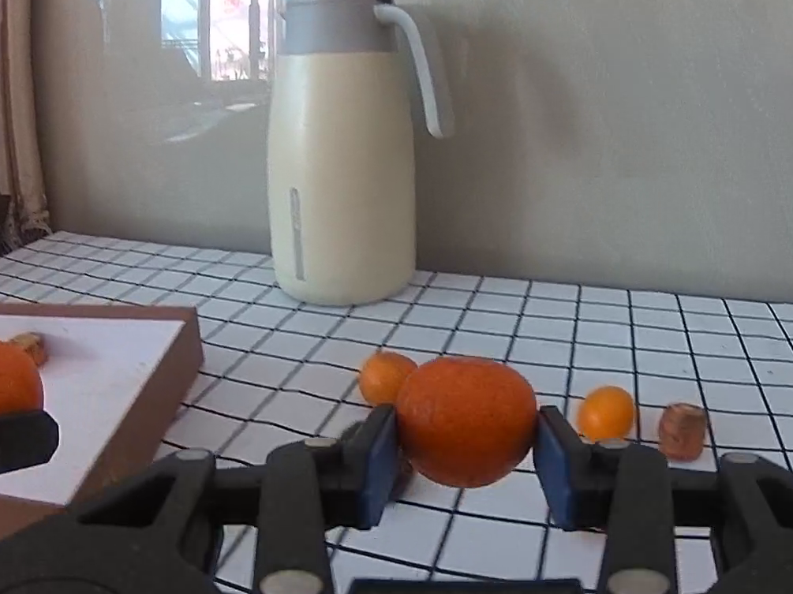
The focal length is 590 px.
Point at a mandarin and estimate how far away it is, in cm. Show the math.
Location: (465, 411)
Edges: (462, 487), (468, 358)
Span in pixels = sqrt((468 - 462)^2 + (487 - 358)^2) = 129 px
Actual span: about 3.0 cm
Distance = focal length * actual span / span in pixels = 590 * 3.0 / 129 = 13.7 cm
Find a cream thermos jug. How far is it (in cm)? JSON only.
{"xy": [338, 140], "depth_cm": 45.6}
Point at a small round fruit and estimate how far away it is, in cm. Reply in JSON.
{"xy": [606, 414], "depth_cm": 31.9}
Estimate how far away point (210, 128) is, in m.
0.632
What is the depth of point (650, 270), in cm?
56.8
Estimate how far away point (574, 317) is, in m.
0.493
